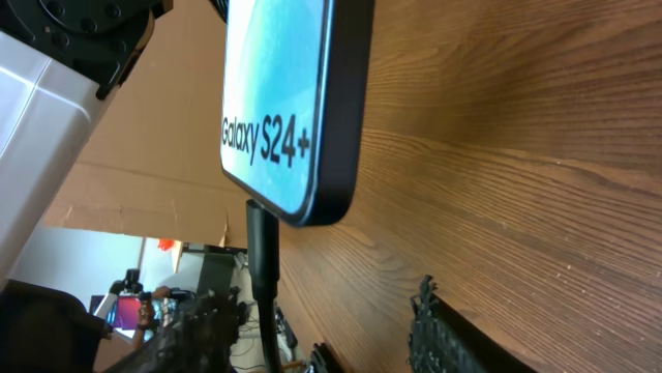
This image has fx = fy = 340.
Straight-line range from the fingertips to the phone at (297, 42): 70 mm.
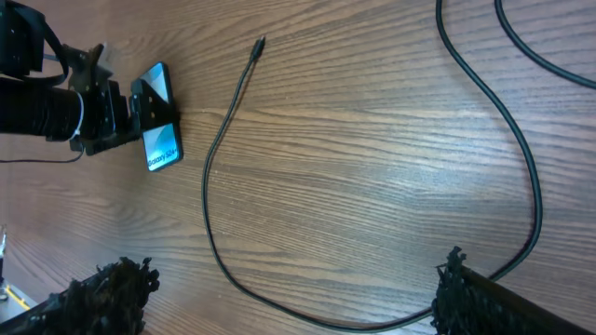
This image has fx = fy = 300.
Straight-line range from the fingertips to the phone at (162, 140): 405 mm.
